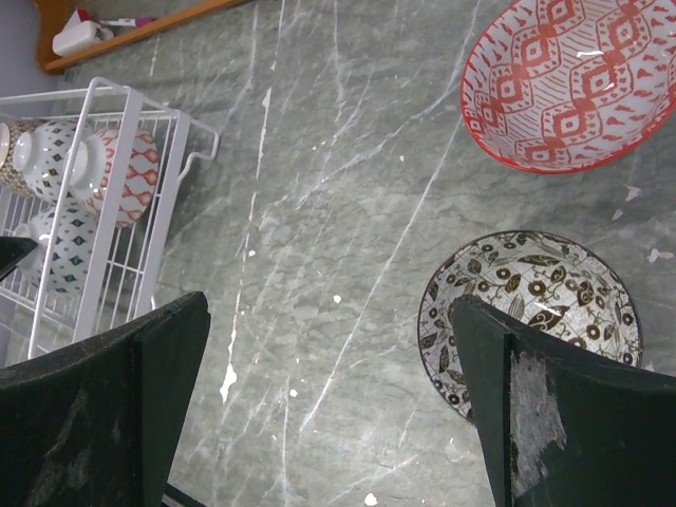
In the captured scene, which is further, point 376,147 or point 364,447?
point 376,147

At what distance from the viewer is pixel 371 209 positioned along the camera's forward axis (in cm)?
35.5

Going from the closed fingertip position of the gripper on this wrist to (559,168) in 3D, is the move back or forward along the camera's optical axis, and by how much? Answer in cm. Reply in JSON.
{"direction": "forward", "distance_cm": 8.5}

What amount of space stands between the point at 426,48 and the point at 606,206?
0.634 feet

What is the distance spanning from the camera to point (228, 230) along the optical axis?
17.33 inches

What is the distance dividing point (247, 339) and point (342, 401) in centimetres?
11.9

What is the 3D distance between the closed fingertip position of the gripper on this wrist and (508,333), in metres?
0.06

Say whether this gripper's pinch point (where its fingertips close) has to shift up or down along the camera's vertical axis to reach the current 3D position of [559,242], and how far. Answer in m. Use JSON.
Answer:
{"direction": "up", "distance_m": 0.021}

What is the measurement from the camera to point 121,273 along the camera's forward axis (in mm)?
528

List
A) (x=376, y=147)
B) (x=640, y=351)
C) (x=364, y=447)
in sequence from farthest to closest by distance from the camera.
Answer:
1. (x=376, y=147)
2. (x=364, y=447)
3. (x=640, y=351)

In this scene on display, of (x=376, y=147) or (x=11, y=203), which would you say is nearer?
(x=376, y=147)

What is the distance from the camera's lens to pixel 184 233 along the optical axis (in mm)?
478

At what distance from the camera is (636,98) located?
0.25 m

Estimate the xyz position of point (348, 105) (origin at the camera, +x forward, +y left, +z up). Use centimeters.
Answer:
(38.2, -0.2, 13.4)

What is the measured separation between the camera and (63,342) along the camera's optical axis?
0.58 metres

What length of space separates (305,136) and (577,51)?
23.4 centimetres

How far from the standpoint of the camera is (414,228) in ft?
1.09

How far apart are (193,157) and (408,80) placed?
0.27 meters

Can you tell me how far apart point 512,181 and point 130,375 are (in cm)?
27.7

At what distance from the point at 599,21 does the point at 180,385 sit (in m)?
0.30

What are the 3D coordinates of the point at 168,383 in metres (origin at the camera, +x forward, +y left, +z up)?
(0.113, 0.048, -0.036)

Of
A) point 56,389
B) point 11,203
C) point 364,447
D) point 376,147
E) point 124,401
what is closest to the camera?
point 56,389

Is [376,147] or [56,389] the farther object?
[376,147]

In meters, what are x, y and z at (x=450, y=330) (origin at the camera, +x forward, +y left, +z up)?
(0.279, -0.070, -0.053)

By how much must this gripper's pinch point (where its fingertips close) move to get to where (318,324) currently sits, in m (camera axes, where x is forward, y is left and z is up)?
(0.217, 0.021, -0.049)

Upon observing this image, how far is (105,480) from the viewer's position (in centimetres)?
8.3

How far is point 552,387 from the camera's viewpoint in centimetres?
8.1
